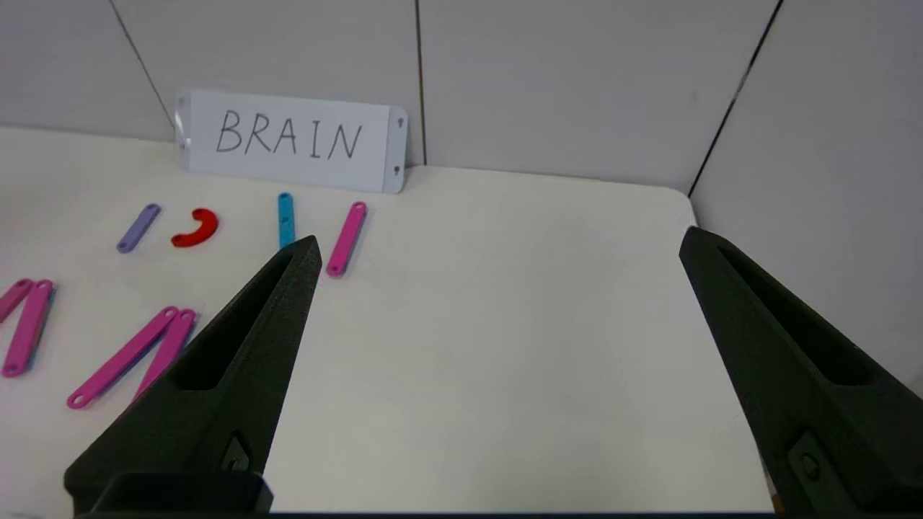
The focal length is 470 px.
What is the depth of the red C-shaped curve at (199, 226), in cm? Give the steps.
True size ≈ 6.1 cm
Opposite edges: (184, 247), (211, 211)
Apparent size = √((211 - 184)² + (247 - 211)²) = 45 px
Distance from the camera = focal length × true size / apparent size = 470 × 6.1 / 45 = 63.7 cm
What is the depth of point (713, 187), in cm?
62.3
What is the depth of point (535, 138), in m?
0.655
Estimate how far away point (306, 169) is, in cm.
67.3
